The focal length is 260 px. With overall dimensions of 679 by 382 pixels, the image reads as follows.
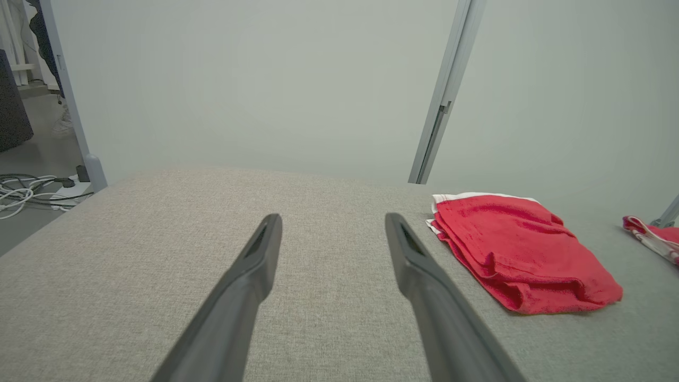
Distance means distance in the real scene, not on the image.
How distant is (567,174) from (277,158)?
0.951 metres

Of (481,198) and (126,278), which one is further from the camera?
(481,198)

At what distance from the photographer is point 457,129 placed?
0.770 meters

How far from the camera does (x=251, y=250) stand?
0.278ft

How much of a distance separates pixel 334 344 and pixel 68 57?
3.044 ft

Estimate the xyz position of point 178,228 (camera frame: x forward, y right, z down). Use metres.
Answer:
(0.297, -0.186, 0.030)

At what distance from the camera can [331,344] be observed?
20.2cm

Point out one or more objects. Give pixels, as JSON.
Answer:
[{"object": "dark cabinet", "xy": [10, 111]}, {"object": "grey floor", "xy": [37, 159]}]

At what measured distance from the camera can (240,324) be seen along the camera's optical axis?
0.216 ft

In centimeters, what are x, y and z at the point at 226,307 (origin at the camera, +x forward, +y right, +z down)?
(6.5, -2.9, 2.7)

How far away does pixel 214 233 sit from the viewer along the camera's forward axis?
0.967ft

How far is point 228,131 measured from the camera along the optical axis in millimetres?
734

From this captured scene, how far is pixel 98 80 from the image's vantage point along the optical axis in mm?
646

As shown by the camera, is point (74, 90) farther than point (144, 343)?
Yes

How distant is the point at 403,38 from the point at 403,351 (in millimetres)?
700

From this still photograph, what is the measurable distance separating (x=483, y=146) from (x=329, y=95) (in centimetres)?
49.6

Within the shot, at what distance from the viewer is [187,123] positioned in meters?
0.715

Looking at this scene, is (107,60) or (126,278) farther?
(107,60)
